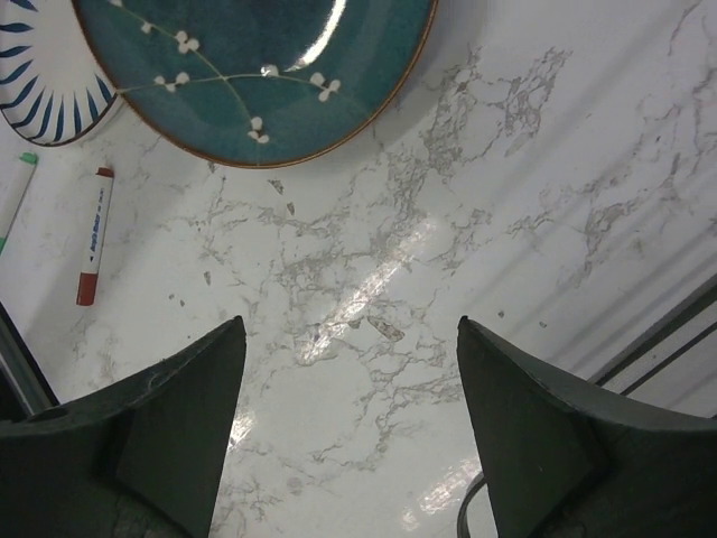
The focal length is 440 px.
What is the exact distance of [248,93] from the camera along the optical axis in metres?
0.266

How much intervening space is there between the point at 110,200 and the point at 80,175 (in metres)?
0.047

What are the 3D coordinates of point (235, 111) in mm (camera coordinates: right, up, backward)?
(-74, 97, -268)

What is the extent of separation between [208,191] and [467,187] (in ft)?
0.641

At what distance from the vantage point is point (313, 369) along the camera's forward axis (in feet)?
0.991

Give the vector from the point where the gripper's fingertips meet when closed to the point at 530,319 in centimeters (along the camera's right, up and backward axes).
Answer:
(10.0, -0.7, -9.6)

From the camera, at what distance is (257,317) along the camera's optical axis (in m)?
0.320

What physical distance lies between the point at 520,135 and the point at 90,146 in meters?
0.363

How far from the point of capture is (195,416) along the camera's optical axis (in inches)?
4.05

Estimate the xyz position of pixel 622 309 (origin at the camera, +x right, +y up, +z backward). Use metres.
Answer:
(0.139, -0.021, -0.227)

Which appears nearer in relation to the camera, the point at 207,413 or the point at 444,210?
the point at 207,413

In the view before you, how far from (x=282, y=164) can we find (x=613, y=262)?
0.191 meters

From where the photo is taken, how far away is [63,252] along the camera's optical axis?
1.337 feet

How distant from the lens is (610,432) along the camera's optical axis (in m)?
0.061

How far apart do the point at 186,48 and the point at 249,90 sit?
4.5 centimetres

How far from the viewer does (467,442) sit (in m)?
0.261

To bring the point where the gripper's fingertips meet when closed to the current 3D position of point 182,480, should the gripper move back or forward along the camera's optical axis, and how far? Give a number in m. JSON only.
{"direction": "back", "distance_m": 0.054}

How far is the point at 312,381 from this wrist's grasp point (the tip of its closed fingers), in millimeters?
166

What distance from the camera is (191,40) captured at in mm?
263

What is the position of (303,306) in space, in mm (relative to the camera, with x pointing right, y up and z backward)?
(-37, -25, -304)

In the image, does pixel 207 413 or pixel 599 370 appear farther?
pixel 599 370

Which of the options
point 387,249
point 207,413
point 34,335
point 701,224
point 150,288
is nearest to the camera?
point 207,413

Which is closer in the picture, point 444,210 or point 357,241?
point 444,210

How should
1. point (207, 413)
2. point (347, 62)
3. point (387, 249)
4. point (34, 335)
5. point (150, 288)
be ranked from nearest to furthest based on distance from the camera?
point (207, 413) < point (347, 62) < point (387, 249) < point (150, 288) < point (34, 335)

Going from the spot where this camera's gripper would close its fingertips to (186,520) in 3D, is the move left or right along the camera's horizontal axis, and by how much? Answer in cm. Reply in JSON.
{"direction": "left", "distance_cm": 3.6}

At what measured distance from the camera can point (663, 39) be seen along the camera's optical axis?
8.59 inches
